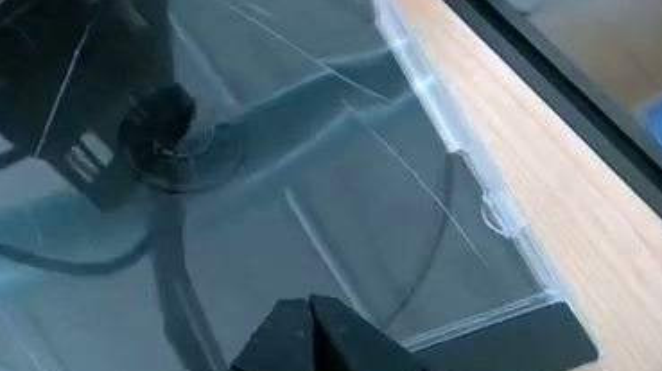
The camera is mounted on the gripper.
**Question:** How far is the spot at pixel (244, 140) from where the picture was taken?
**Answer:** By my estimate, the spot at pixel (244, 140) is 15.0 cm from the camera.

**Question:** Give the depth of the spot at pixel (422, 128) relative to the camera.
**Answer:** In this image, the depth of the spot at pixel (422, 128) is roughly 16.0 cm.

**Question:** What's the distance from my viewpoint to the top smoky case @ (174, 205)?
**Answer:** The estimated depth of the top smoky case @ (174, 205) from the camera is 13.9 cm.

